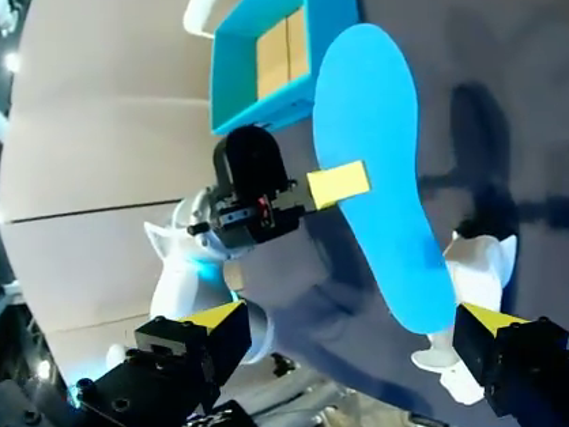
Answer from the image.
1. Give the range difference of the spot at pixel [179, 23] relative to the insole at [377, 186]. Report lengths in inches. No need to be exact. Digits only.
50
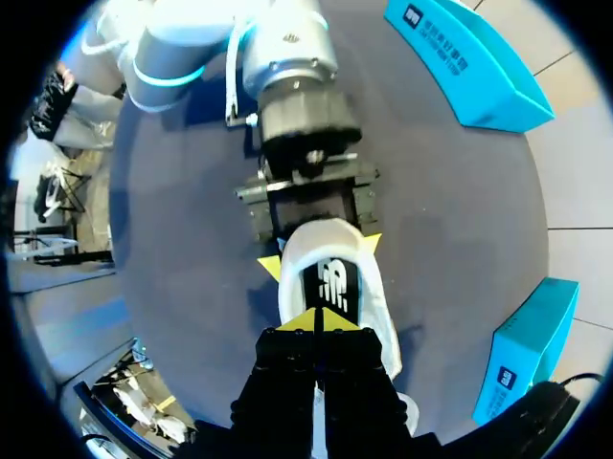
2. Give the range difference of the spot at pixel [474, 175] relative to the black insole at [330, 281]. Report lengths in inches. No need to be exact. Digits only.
2
